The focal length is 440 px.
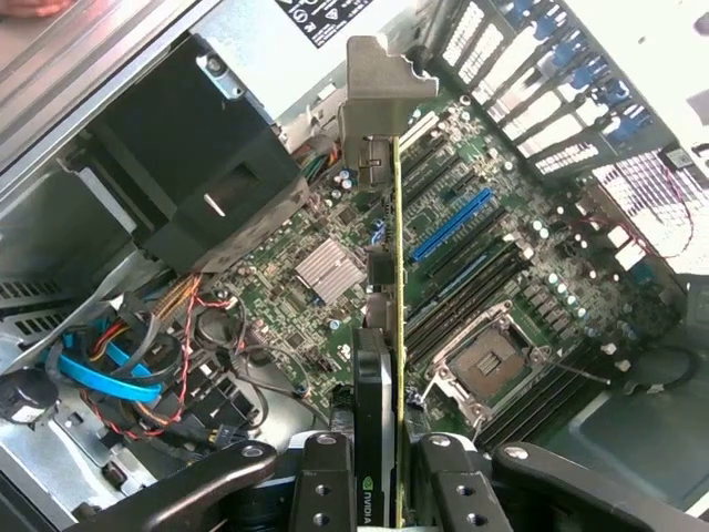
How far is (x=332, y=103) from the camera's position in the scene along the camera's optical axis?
11.51 inches

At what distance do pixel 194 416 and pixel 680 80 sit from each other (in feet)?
1.69

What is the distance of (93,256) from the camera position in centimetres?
37.2

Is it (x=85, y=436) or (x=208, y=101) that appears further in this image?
(x=85, y=436)

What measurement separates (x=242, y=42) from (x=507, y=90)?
206mm

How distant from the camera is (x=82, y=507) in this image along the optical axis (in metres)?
0.25

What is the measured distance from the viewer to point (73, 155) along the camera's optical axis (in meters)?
0.24

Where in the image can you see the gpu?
[386,333]

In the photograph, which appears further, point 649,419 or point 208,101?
point 649,419

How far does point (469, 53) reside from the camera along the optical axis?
338mm

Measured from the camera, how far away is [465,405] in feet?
1.26

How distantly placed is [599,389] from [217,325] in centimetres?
35.1

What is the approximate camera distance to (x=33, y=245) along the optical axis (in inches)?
12.02

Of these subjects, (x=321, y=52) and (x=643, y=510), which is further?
(x=321, y=52)

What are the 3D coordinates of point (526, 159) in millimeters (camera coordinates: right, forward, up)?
(153, 385, 99)

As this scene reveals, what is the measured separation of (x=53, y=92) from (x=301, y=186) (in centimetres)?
14.9

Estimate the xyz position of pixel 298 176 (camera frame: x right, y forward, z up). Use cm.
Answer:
(-3.5, 27.5, 5.9)

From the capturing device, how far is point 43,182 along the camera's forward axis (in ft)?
0.84
